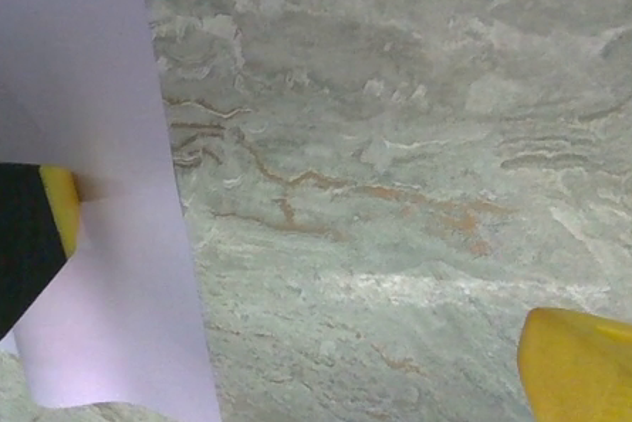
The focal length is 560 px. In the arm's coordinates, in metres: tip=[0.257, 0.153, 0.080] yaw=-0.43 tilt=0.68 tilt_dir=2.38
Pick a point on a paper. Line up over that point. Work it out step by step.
Paper: at (24, 40)
Spot straight below the gripper: (403, 215)
Offset right in the picture ≈ -0.159 m
Offset up in the picture ≈ 0.042 m
Picture right, in the arm's axes = (cos(yaw), sin(yaw)) = (cos(-0.43), sin(-0.43)) = (0.909, -0.417)
Picture up, in the arm's axes = (-sin(yaw), cos(yaw)) = (0.417, 0.909)
Move = offset right × picture right + offset up × picture up = -0.159 × (0.909, -0.417) + 0.042 × (0.417, 0.909) = (-0.127, 0.104) m
New position = tip + move = (0.257, 0.153) + (-0.127, 0.104) = (0.130, 0.257) m
Distance to move = √((-0.127)² + 0.104²) = 0.164 m
Lined up before moving (within 0.02 m)? 0.164 ≥ 0.02, so no
